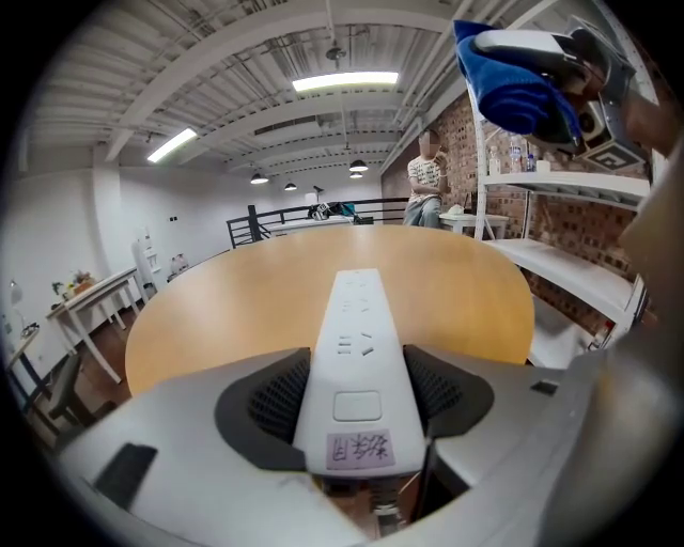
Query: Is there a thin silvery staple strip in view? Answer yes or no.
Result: No.
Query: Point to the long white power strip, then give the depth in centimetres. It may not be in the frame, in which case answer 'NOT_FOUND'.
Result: x=355, y=354, 9 centimetres
